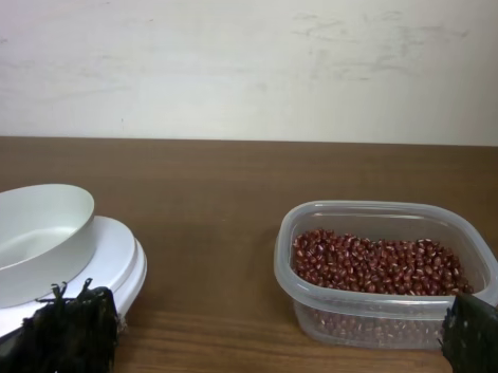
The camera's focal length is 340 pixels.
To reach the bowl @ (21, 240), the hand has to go left.
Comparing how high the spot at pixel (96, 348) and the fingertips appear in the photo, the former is lower.
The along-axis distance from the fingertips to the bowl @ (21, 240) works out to 0.193 metres.
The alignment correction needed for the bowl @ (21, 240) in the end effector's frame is 0.248 metres left and 0.110 metres down.
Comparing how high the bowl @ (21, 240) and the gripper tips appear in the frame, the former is higher.
